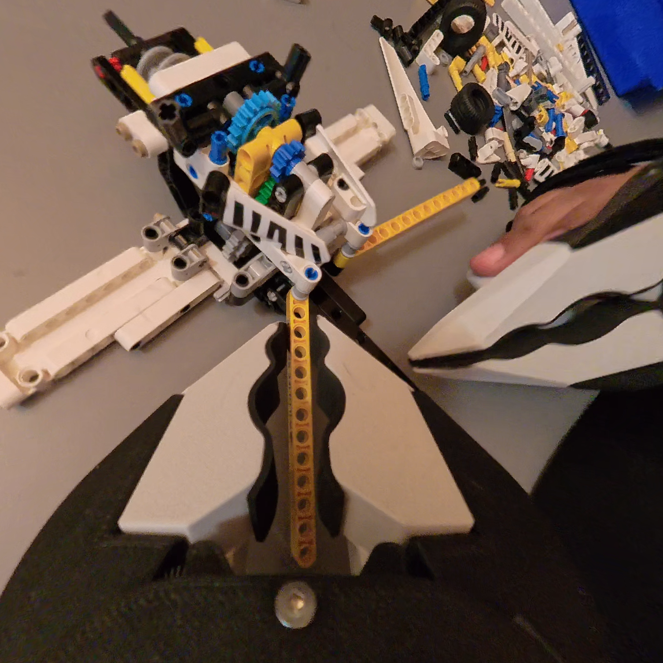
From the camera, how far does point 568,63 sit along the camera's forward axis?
0.36 meters

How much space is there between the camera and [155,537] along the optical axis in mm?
57

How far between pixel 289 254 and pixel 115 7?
160mm

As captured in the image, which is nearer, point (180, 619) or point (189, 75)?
point (180, 619)

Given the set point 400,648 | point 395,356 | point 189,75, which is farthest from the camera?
point 395,356

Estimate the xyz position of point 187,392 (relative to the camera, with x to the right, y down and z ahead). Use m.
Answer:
(-0.039, 0.017, 0.092)

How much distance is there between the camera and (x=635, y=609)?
16.2 centimetres

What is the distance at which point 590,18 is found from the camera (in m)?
0.41

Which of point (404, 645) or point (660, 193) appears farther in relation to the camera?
point (660, 193)

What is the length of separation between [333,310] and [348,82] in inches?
6.22

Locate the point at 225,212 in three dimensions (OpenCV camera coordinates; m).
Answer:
(-0.036, -0.038, 0.118)

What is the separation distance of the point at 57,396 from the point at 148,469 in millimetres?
81

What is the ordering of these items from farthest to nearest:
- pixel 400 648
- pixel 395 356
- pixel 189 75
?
1. pixel 395 356
2. pixel 189 75
3. pixel 400 648

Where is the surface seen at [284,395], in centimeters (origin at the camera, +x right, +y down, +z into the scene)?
(-2.3, 3.1, 16.2)

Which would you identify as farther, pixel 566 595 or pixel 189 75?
pixel 189 75

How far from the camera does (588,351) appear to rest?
149mm

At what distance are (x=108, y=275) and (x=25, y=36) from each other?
0.365ft

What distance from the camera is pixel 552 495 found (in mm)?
213

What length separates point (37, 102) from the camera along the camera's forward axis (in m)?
0.15

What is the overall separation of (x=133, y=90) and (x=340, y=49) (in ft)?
0.55

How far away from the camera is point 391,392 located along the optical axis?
97 mm

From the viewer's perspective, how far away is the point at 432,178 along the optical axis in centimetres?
25.0

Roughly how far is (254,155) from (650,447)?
256 mm
